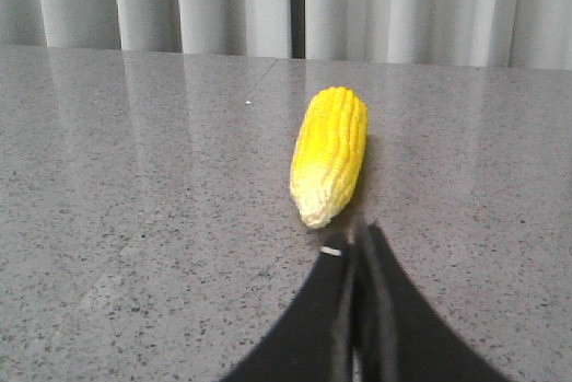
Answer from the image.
[request] sideways offset the corn vs gripper
[reply] 15 mm left
[request] How far away does the corn sit from the point where this was shot?
1: 736 mm 2: 339 mm
[reply] 2
